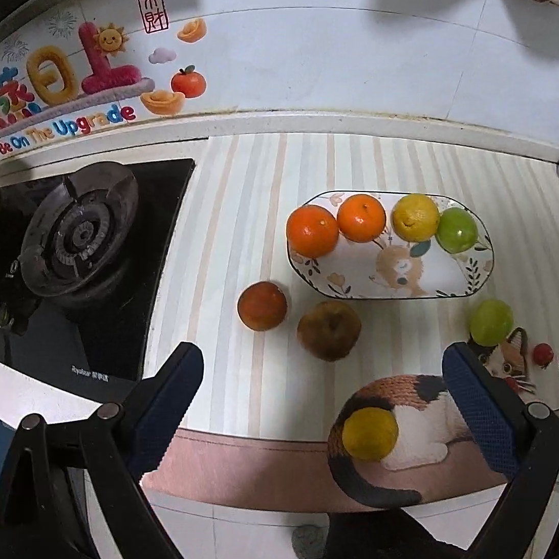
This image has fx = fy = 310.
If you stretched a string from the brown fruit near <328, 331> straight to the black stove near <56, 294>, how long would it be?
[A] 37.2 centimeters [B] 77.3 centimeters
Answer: A
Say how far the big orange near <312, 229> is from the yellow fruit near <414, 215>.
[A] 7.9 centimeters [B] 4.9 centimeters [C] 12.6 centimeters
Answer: C
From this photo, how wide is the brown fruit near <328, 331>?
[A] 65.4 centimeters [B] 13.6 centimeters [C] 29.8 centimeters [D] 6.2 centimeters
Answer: D
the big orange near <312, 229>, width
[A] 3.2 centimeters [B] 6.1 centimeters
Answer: B
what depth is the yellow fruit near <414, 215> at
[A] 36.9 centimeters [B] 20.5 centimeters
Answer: A
